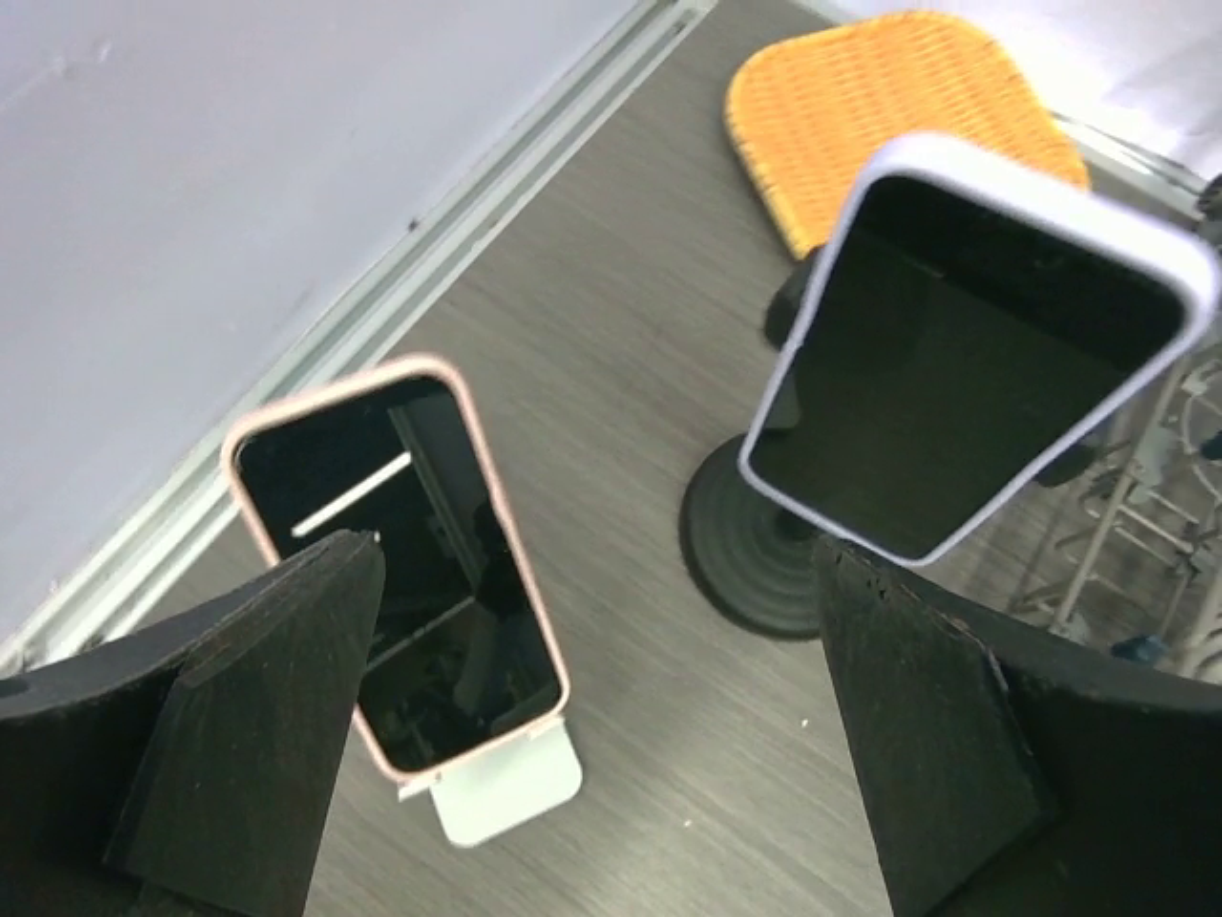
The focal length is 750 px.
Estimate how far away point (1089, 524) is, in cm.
39.9
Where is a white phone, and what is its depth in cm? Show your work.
Position in the image: (990, 304)
Edges: (804, 299), (1101, 421)
Span in pixels = √((1101 - 804)² + (421 - 299)²) = 321 px
Real span ≈ 7.4 cm
Distance from the camera = focal length × real span / span in pixels = 750 × 7.4 / 321 = 17.3 cm
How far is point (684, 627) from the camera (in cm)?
36.9
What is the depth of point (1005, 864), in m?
0.08
